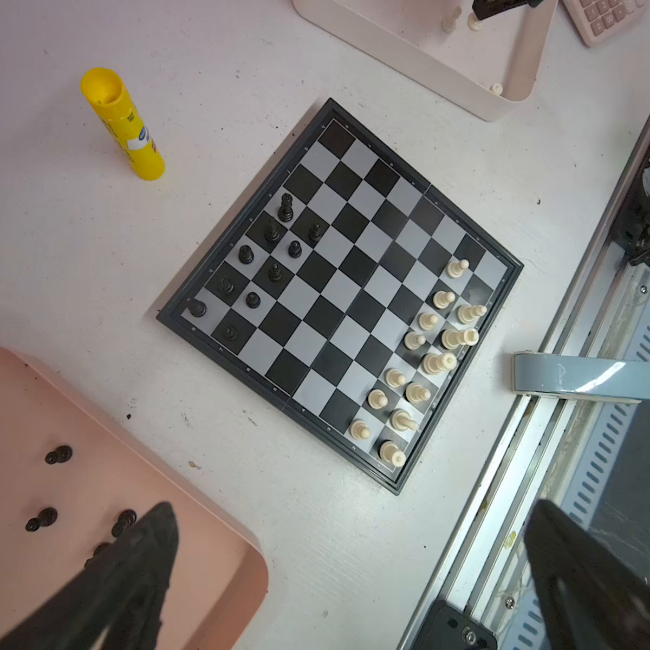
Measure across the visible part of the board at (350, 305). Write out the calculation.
Real size: about 24.5 cm
Edges: (276, 406), (437, 190)
Apparent size = sqrt((437 - 276)^2 + (406 - 190)^2) = 269 px
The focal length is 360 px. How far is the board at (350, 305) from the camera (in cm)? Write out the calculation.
Depth = focal length * real size / apparent size = 360 * 24.5 / 269 = 32.8 cm
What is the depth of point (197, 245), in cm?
32.7
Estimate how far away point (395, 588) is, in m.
0.33
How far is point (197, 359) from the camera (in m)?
0.32
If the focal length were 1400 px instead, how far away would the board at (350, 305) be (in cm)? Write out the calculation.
Depth = focal length * real size / apparent size = 1400 * 24.5 / 269 = 127.5 cm
